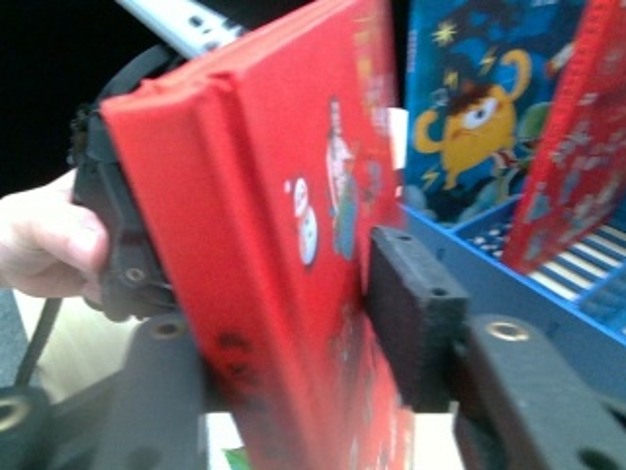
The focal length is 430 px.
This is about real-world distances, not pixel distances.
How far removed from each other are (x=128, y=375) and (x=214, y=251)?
0.022 metres

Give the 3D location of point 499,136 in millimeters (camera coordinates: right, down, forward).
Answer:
(165, -88, 394)

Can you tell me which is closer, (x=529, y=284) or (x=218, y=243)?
(x=218, y=243)

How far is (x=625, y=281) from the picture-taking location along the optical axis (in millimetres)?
304

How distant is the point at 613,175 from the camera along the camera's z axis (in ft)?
1.304

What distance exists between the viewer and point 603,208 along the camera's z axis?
1.399 ft

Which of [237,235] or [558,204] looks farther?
[558,204]

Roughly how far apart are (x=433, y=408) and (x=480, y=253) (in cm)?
21.8

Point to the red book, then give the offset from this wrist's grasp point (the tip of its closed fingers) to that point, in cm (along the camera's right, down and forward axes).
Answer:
(270, 226), offset (-0.5, -0.8, -4.1)

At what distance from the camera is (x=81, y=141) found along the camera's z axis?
16.8 cm

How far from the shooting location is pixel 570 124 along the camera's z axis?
0.296 meters

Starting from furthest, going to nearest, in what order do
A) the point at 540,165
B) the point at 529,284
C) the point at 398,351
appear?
the point at 540,165 → the point at 529,284 → the point at 398,351

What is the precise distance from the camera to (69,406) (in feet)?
0.200

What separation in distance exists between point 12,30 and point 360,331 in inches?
29.96

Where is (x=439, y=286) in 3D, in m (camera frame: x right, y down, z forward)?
(0.022, 0.009, 0.078)

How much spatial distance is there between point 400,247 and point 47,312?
27.1 centimetres

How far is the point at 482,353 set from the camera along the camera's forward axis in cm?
6.8

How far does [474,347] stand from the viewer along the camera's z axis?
0.235 feet
